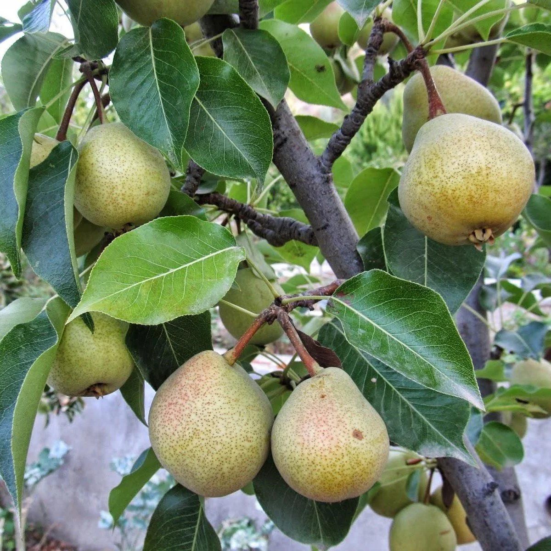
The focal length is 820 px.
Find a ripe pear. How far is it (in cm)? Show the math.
Location: (210, 425)
Endpoints: (200, 352), (220, 496)
Apparent size = sqrt((220 - 200)^2 + (496 - 352)^2) = 145 px
True size ≈ 7.6 cm
Depth = focal length * true size / apparent size = 820 * 7.6 / 145 = 43.0 cm
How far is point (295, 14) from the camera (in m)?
0.635
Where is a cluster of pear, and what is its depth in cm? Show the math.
Location: (460, 163)
Endpoints: (439, 65), (480, 245)
Apparent size = sqrt((480 - 439)^2 + (245 - 65)^2) = 185 px
True size ≈ 9.9 cm
Depth = focal length * true size / apparent size = 820 * 9.9 / 185 = 43.9 cm
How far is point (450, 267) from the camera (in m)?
0.488
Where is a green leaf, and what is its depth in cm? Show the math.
Location: (162, 272)
Endpoints: (72, 312), (239, 247)
Apparent size = sqrt((239 - 72)^2 + (312 - 247)^2) = 179 px
True size ≈ 9.0 cm
Depth = focal length * true size / apparent size = 820 * 9.0 / 179 = 41.2 cm
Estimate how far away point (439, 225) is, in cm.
44.3
